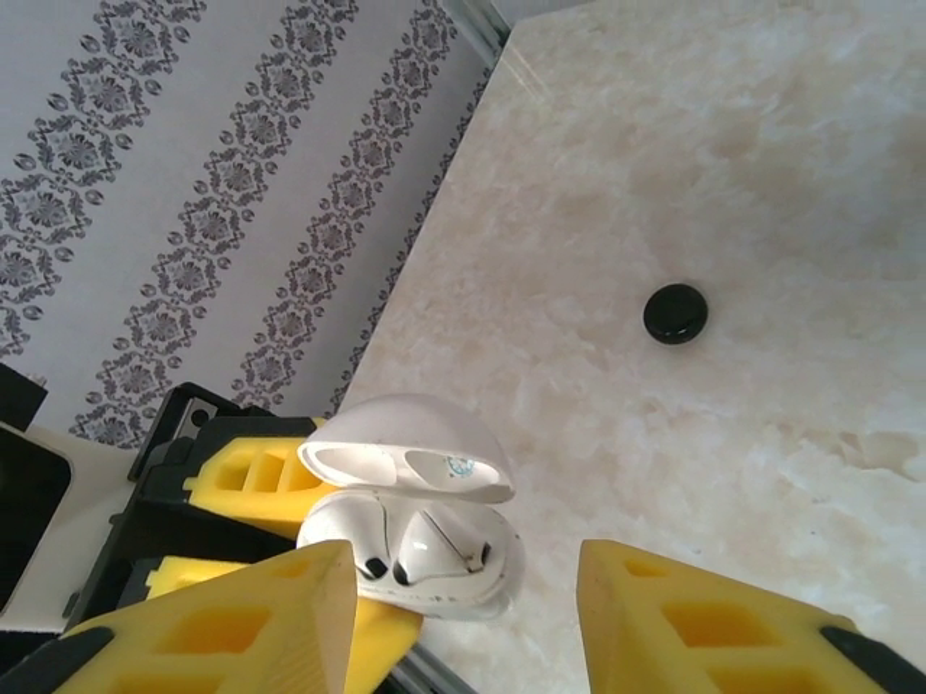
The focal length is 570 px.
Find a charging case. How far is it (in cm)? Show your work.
Location: (420, 469)
Edges: (409, 610), (413, 396)
Span in pixels = √((413 − 409)² + (610 − 396)²) = 214 px
Real span ≈ 4.3 cm
Distance = focal length × real span ÷ span in pixels = 570 × 4.3 ÷ 214 = 11.5 cm
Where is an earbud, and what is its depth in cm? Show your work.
Location: (439, 548)
Edges: (431, 505), (444, 576)
Span in pixels = √((444 − 431)² + (576 − 505)²) = 72 px
Real span ≈ 1.4 cm
Distance = focal length × real span ÷ span in pixels = 570 × 1.4 ÷ 72 = 11.1 cm
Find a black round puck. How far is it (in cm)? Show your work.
Location: (676, 310)
Edges: (653, 337), (698, 292)
Span in pixels = √((698 − 653)² + (337 − 292)²) = 64 px
Real span ≈ 4.8 cm
Distance = focal length × real span ÷ span in pixels = 570 × 4.8 ÷ 64 = 42.8 cm
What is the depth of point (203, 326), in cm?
62.3
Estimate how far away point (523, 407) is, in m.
0.521
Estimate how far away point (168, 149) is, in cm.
56.2
